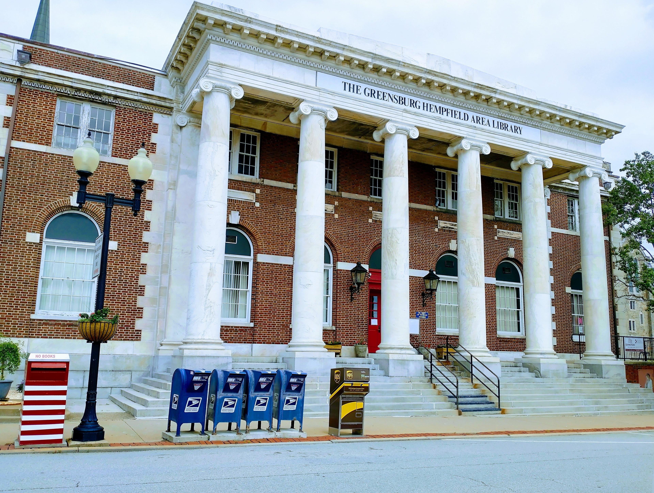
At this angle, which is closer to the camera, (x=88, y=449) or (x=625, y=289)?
(x=88, y=449)

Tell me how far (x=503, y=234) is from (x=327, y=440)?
660 inches

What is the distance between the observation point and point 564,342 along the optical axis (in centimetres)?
2558

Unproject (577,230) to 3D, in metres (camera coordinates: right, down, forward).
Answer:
(11.52, -0.75, 27.34)

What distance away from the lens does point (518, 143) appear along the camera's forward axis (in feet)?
70.1

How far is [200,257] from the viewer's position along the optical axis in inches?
614

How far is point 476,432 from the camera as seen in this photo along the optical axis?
12828mm

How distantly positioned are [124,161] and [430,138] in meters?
10.6

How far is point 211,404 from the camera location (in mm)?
10258

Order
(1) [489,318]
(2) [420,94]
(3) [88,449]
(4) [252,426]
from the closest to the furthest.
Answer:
(3) [88,449], (4) [252,426], (2) [420,94], (1) [489,318]

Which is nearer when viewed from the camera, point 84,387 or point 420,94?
point 84,387

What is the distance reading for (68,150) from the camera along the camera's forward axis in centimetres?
1756

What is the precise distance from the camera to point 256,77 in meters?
17.1

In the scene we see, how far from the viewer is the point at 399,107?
19219 mm

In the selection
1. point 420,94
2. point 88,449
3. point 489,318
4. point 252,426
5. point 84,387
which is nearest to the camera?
point 88,449

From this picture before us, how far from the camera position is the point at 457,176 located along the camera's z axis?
79.8 feet

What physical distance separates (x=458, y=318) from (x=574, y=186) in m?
10.7

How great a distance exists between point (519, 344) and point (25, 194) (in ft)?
62.3

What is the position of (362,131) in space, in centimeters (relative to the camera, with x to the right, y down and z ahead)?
(129, -414, 2139)

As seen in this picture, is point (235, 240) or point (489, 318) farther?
point (489, 318)

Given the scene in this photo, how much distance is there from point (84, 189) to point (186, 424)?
4.77m

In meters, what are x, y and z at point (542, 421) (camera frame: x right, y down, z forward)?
(5.60, 4.55, 15.47)

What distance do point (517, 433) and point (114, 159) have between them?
13.6 metres
